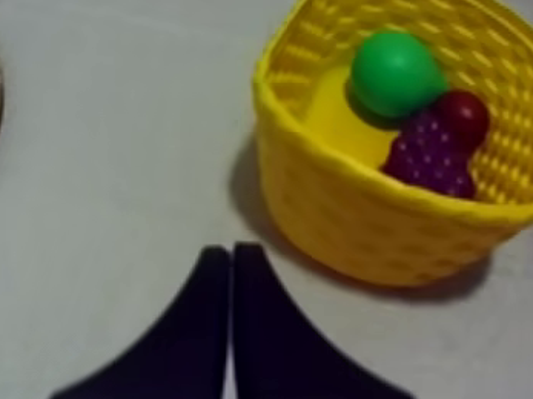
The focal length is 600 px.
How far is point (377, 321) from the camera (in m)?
0.334
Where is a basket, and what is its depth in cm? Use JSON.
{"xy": [367, 214], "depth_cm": 28.9}
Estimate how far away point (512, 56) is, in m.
0.413
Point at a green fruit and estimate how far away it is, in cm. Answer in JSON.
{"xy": [393, 72], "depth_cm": 41.6}
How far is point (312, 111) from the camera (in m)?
0.433
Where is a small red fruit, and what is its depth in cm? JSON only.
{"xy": [464, 117], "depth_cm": 40.1}
